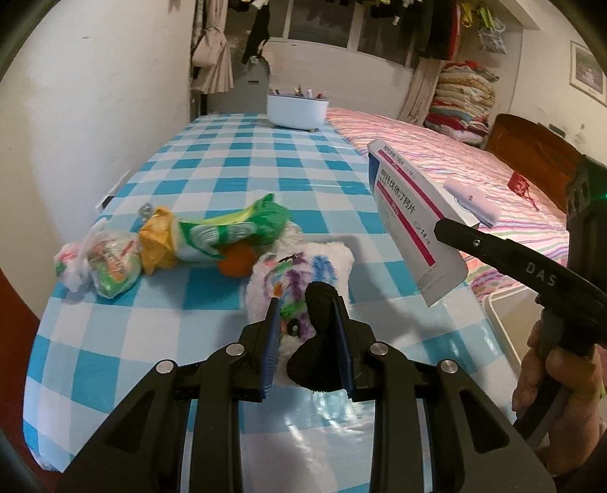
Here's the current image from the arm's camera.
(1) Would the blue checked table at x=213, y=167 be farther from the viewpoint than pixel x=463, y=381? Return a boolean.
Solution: true
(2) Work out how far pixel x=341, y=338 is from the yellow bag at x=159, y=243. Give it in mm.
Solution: 189
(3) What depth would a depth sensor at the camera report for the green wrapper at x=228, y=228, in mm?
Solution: 156
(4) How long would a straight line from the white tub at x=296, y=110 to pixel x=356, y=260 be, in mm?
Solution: 591
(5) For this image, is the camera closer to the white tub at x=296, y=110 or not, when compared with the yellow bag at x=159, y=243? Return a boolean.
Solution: false
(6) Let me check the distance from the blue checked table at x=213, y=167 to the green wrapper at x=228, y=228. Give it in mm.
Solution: 336
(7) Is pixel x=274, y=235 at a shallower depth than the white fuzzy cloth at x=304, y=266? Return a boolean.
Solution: false
